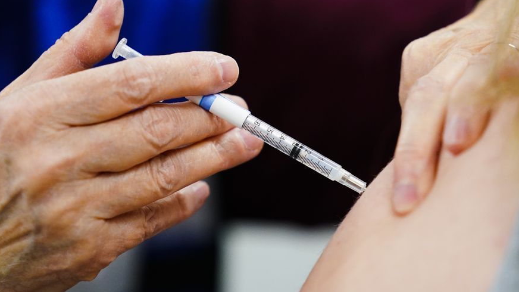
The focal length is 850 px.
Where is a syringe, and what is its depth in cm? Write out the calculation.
Position in the image: (262, 131)
Edges: (116, 47), (364, 190)
Apparent span = sqrt((364 - 116)**2 + (190 - 47)**2) = 286 px
Real span ~ 12.0 cm
Distance from the camera = focal length * real span / apparent span = 850 * 12.0 / 286 = 35.7 cm
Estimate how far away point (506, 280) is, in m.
0.248
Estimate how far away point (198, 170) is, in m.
0.346
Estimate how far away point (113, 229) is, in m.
0.343
